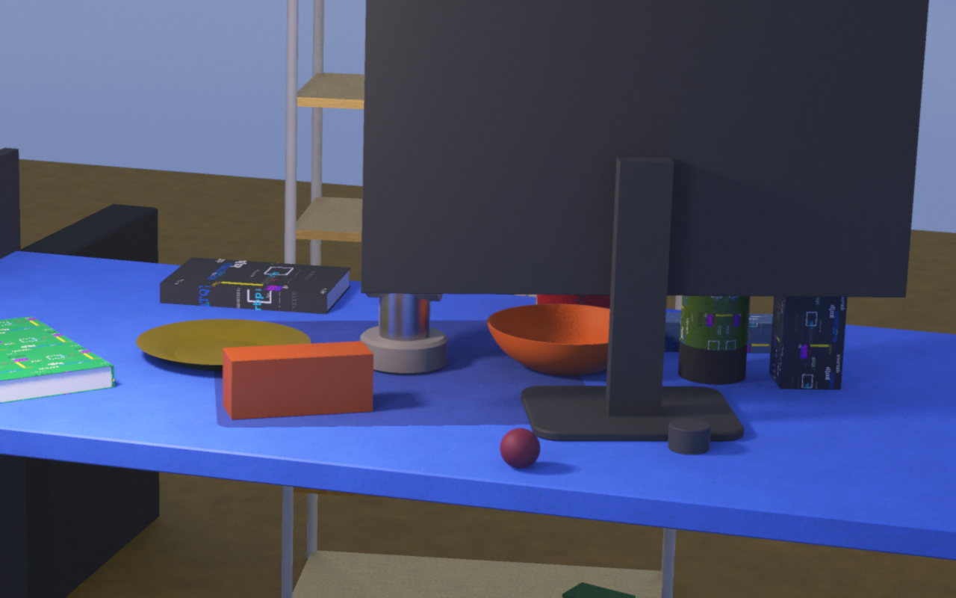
The z-distance from the camera to the book near (255, 285) is 2.8m.
Relative to the ball near (520, 448), the plate near (211, 338) is further back by 0.4m.
The range from the camera to the monitor near (639, 167) is 2.3m.
A straight line from the ball near (520, 448) to the book near (255, 285) would be 0.7m long.
Along the camera's viewing axis, the spot at (60, 470) is 3.8m out.
The scene depth at the spot at (930, 369) is 2.6m.
The range from the camera to the spot at (545, 439) is 2.3m.
